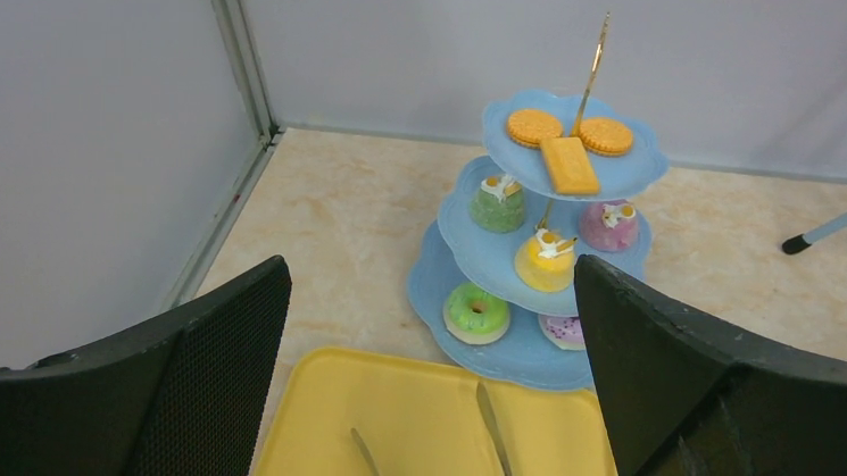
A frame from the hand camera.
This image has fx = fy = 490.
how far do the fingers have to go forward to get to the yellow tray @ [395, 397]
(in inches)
It's 3.2 inches.
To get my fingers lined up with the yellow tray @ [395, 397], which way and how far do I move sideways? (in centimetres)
Should be 3.6 centimetres left.
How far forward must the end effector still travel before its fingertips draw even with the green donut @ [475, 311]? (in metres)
Approx. 0.159 metres.
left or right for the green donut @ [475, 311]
Confirmed: right.
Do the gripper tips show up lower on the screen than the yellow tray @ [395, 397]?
No.
